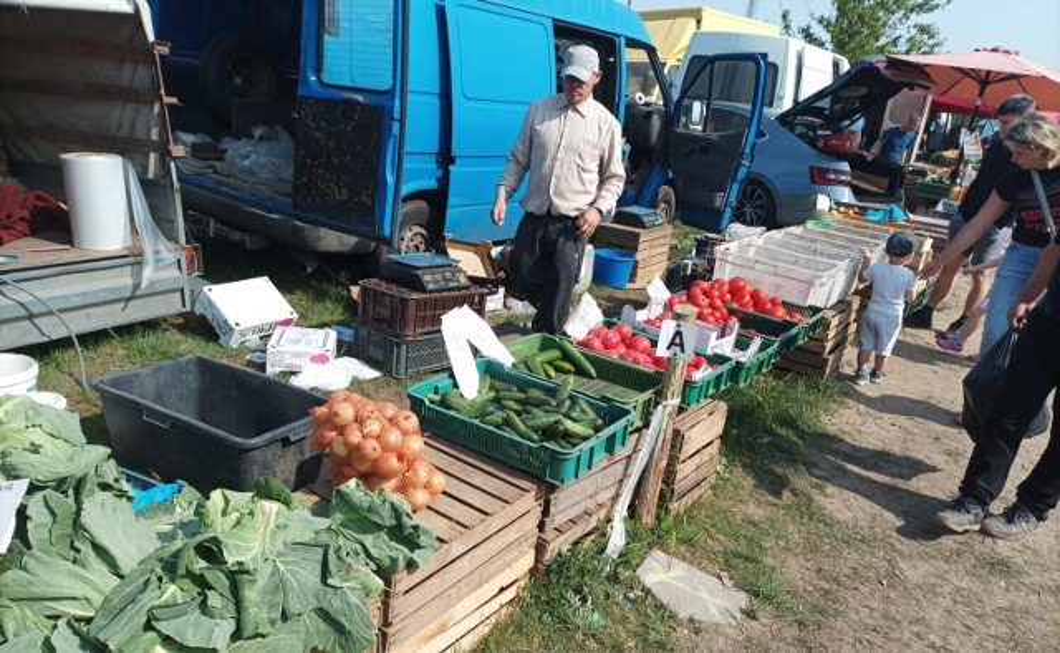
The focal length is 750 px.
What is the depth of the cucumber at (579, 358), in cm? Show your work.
Opposite edges: (558, 338), (594, 378)
True span ≈ 27.9 cm
Span in the image = √((594 − 558)² + (378 − 338)²) = 54 px
Distance = focal length × true span / span in the image = 750 × 27.9 / 54 = 387.5 cm
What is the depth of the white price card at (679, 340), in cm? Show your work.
Opposite edges: (675, 320), (668, 358)
True span ≈ 16.4 cm
Span in the image = √((675 − 668)² + (358 − 320)²) = 39 px
Distance = focal length × true span / span in the image = 750 × 16.4 / 39 = 315.4 cm
